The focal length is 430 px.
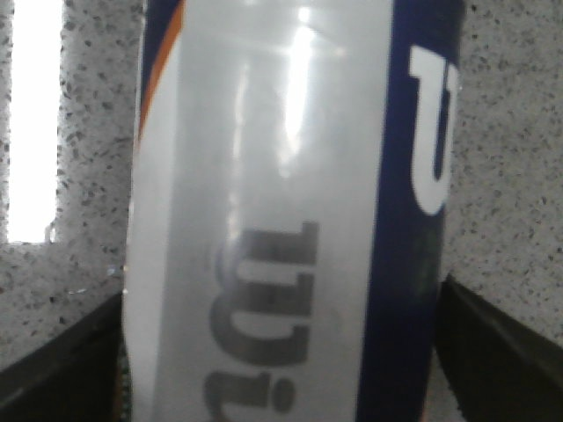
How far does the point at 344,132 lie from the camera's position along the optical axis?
6.8 cm

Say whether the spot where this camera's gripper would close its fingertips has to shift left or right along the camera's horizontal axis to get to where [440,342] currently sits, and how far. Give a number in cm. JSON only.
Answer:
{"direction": "right", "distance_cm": 3.9}

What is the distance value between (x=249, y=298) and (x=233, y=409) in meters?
0.018

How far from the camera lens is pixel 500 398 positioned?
86mm

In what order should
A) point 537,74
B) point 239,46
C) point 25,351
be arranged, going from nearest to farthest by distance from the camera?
point 239,46, point 25,351, point 537,74

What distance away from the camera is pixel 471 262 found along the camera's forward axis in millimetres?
169

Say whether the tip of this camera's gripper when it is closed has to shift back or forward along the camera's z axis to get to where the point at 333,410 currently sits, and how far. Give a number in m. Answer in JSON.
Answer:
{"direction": "back", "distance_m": 0.046}

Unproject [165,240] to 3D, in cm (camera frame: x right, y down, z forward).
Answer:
(-1.8, 0.6, 7.0)

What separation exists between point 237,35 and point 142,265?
0.132 ft

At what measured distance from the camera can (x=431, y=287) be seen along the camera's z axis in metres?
0.079

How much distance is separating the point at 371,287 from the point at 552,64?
0.515 ft

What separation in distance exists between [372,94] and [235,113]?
22 millimetres

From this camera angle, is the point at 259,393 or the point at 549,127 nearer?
the point at 259,393

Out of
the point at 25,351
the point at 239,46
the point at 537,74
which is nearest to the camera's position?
the point at 239,46

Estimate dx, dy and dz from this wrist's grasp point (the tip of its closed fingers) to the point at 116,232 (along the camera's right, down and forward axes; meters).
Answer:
(-0.052, -0.022, 0.014)

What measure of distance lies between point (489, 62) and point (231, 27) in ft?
0.446

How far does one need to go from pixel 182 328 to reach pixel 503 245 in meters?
0.147

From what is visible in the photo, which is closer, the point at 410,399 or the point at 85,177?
the point at 410,399

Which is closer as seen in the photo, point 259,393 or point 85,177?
point 259,393

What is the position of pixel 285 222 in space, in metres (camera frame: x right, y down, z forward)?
(0.001, 0.003, 0.067)

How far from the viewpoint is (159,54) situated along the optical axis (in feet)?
0.231

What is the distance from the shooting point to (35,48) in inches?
4.81

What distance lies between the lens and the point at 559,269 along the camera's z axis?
18.2 centimetres

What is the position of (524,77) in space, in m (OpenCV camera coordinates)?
(0.097, -0.048, 0.172)

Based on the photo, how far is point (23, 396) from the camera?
0.229 feet

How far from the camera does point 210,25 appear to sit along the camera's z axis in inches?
2.62

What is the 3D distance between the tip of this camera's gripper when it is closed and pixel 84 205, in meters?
0.068
